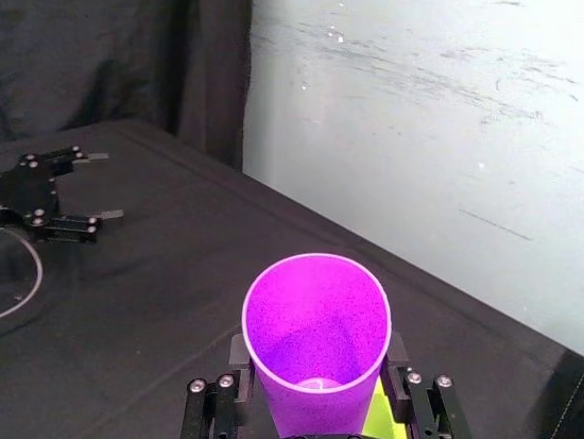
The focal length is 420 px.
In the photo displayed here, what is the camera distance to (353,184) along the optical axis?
871mm

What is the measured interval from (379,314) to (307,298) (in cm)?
3.4

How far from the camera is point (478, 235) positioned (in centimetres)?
70.8

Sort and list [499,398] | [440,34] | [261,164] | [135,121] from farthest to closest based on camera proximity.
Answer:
[261,164]
[135,121]
[440,34]
[499,398]

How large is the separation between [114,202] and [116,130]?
272mm

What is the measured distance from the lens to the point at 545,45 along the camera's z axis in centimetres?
54.7

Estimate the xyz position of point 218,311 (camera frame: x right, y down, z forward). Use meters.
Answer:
(-0.075, 0.094, 0.426)

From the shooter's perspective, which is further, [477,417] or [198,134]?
[198,134]

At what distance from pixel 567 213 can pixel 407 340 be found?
361mm

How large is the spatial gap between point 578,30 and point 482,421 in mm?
482

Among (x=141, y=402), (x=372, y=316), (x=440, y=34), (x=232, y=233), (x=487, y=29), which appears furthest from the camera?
(x=440, y=34)

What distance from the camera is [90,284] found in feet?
1.47

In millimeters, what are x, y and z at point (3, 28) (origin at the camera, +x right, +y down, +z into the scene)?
(-463, -307, 661)

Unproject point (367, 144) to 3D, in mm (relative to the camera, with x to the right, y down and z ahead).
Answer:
(146, -146, 808)

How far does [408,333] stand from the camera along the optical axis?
1.370 ft

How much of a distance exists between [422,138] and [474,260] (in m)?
0.23

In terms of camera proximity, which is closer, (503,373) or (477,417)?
(477,417)

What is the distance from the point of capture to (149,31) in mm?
752

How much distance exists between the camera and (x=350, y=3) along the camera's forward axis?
0.73m

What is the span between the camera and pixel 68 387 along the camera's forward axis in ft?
1.13

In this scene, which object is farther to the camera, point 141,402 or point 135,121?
point 135,121

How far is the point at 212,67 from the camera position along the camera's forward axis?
0.82 meters

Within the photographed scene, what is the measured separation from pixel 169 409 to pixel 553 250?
1.909ft
